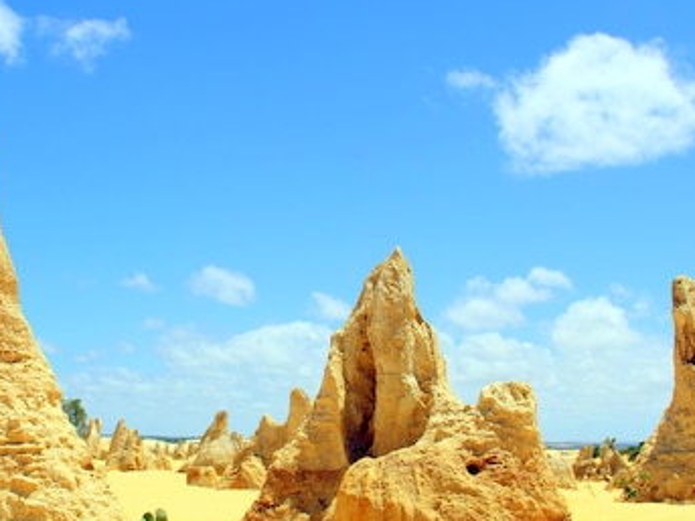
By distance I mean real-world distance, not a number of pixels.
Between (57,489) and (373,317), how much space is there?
20.2 feet

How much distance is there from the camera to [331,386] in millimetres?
12276

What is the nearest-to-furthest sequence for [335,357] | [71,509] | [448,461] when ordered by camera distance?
[71,509] → [448,461] → [335,357]

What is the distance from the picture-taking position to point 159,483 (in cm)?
2413

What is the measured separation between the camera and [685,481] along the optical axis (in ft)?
52.4

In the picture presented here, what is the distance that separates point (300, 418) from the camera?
21.7 m

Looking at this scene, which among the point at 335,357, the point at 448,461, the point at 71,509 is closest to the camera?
the point at 71,509

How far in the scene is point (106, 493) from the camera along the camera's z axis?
7297mm

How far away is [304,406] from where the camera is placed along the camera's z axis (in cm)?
2192

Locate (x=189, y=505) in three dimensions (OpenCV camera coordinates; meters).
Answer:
(-2.59, 4.01, 17.18)

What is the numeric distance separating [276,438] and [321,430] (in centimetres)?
1075

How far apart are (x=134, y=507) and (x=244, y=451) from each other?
7.26 m

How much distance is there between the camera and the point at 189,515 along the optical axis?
15443 mm

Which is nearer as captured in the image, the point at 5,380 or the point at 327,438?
the point at 5,380

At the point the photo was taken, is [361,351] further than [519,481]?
Yes

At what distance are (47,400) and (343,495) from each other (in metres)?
4.14

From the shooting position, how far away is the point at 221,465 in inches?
1046

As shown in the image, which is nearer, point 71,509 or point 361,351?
point 71,509

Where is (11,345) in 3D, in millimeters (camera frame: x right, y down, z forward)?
(-2283, 577, 7095)

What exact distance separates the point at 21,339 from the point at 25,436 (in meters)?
0.76

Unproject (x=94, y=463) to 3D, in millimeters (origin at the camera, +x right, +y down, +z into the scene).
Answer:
(-1839, 1472, 7598)

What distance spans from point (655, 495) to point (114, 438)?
20825 mm

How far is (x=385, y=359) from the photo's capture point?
12202 mm
